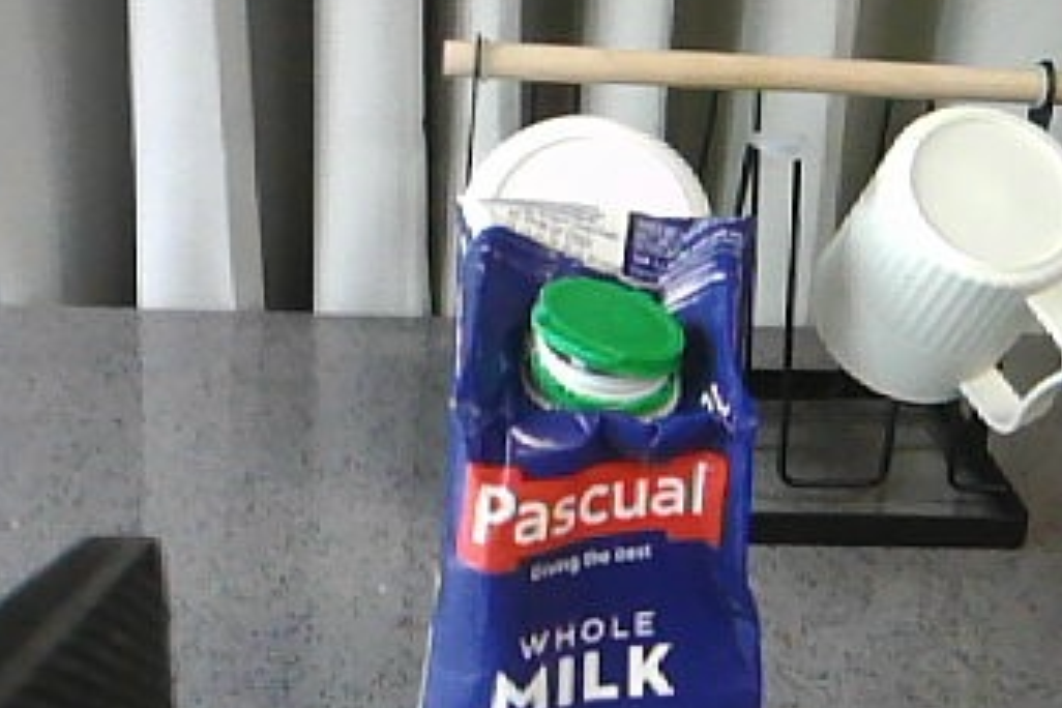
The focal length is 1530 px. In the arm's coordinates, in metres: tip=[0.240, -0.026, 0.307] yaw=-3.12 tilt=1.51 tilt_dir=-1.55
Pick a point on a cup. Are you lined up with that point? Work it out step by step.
Cup: at (954, 253)
Spot straight below the gripper: below the picture
Offset right in the picture ≈ 0.115 m
Offset up in the picture ≈ 0.380 m
Picture right, in the arm's axes = (cos(yaw), sin(yaw)) = (cos(-3.12), sin(-3.12)) = (-1.000, -0.022)
Picture up, in the arm's axes = (-sin(yaw), cos(yaw)) = (0.022, -1.000)
Move = offset right × picture right + offset up × picture up = 0.115 × (-1.000, -0.022) + 0.380 × (0.022, -1.000) = (-0.107, -0.383) m
New position = tip + move = (0.240, -0.026) + (-0.107, -0.383) = (0.133, -0.409) m
Length of the move = √((-0.107)² + (-0.383)²) = 0.398 m
Lined up (within 0.02 m)? 0.398 ≥ 0.02, so no
